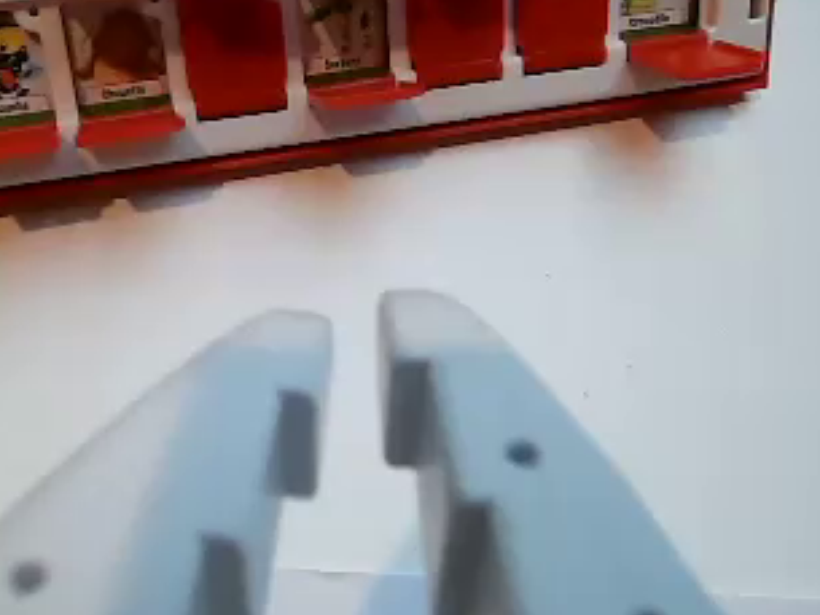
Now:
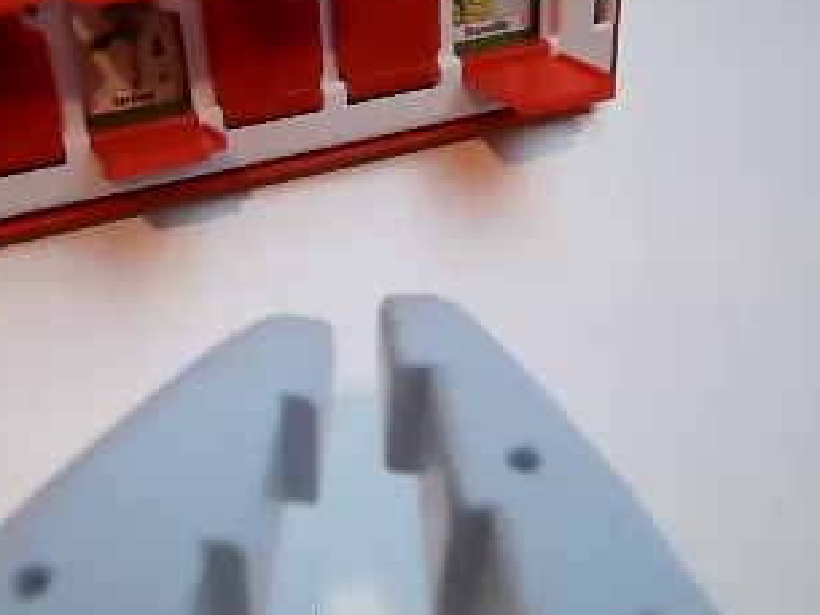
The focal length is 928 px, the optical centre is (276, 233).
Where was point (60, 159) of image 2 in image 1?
[282, 106]
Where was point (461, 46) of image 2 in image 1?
[625, 34]
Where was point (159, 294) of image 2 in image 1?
[353, 227]
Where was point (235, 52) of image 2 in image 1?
[429, 25]
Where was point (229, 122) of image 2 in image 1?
[421, 84]
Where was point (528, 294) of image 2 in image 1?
[681, 250]
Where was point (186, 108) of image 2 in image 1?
[385, 71]
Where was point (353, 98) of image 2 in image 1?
[529, 70]
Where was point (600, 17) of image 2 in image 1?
[755, 12]
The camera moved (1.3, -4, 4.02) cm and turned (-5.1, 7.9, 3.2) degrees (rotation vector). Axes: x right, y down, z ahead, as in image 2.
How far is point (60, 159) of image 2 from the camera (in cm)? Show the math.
In image 1: (282, 106)
Lens distortion: small
Corrected for the turn = (282, 106) rotated by (5.1, -7.9, -3.2) degrees = (143, 22)
Disparity in y = 22 - 159 = -137 px
Pixels from centre = 22 - 233 = -211 px
Depth = (focal length * move down - pixels from centre * move ahead) / disparity = (928 * (-4) - (-211) * 4.02) / (-137) = (-3712 - (-848.22)) / (-137) = -2863.78 / (-137) = 20.9 cm
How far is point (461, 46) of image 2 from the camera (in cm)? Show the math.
In image 1: (625, 34)
Lens distortion: small
Corrected for the turn = (625, 34) rotated by (5.1, -7.9, -3.2) degrees = (478, -60)
Disparity in y = -60 - 46 = -106 px
Pixels from centre = -60 - 233 = -293 px
Depth = (focal length * move down - pixels from centre * move ahead) / disparity = (928 * (-4) - (-293) * 4.02) / (-106) = (-3712 - (-1177.86)) / (-106) = -2534.14 / (-106) = 23.9 cm
